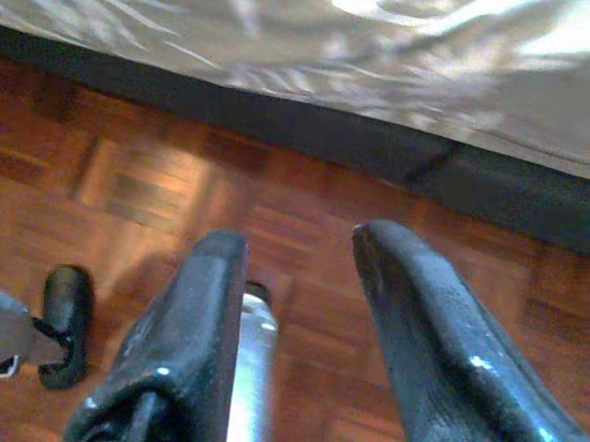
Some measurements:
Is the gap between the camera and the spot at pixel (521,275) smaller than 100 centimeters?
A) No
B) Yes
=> B)
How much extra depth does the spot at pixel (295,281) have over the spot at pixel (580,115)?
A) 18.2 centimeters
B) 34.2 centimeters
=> B)
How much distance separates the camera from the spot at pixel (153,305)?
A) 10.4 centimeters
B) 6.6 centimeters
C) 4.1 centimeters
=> B)
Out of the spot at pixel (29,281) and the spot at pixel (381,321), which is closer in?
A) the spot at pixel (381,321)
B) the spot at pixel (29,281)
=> A)
